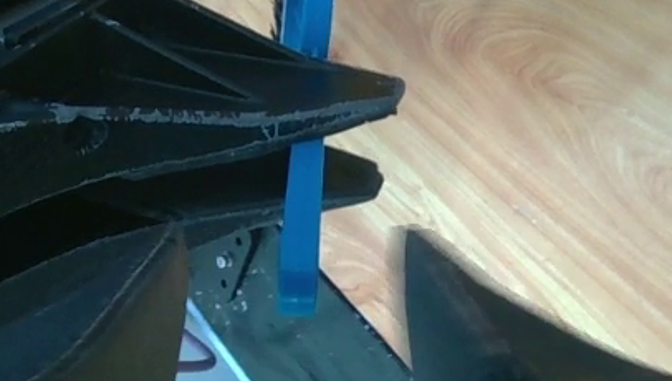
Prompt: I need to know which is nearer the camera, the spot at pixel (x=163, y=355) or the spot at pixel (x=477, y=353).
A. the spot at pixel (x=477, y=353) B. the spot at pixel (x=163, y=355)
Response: A. the spot at pixel (x=477, y=353)

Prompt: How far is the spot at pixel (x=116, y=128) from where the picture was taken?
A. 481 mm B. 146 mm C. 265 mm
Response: B. 146 mm

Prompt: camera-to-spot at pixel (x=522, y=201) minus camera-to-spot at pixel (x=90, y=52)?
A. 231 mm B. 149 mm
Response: B. 149 mm

